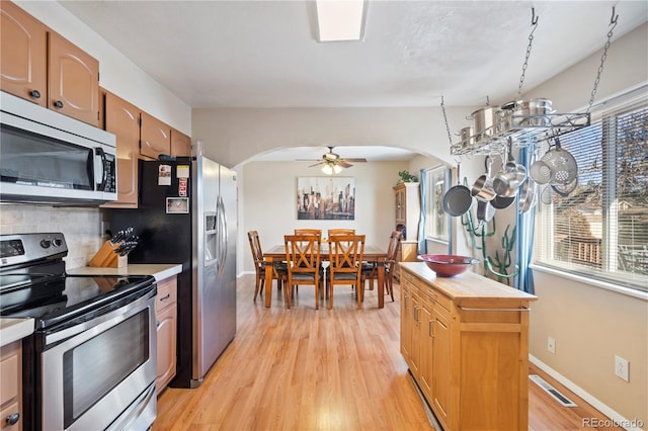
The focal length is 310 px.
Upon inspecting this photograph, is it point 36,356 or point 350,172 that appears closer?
point 36,356

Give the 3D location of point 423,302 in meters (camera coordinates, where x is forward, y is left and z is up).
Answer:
(2.12, -0.68, -0.59)

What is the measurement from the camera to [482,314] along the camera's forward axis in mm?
1662

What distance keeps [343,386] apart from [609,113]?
2.67 metres

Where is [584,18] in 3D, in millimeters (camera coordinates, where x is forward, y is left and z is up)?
(1798, -1498, 1131)

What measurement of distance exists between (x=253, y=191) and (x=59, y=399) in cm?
557

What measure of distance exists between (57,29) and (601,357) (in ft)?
12.8

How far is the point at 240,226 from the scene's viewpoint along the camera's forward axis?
6.44 m

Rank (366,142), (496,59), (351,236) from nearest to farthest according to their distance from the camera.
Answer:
(496,59)
(366,142)
(351,236)

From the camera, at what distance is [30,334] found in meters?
1.12

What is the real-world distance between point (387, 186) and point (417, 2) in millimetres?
5052

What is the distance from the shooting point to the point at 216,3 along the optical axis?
1.68 m

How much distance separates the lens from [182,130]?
321cm

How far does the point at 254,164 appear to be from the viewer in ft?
21.6

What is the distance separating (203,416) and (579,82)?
352 centimetres

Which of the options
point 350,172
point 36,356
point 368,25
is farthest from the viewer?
point 350,172

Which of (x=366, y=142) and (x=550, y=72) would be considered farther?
(x=366, y=142)

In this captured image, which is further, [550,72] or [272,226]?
[272,226]

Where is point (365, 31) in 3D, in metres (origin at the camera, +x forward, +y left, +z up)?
(1.95, -0.26, 1.14)

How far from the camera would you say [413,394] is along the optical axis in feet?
7.43

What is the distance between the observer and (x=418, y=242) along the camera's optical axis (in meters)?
5.54

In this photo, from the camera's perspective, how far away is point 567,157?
5.91 ft

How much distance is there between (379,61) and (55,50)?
6.34 ft
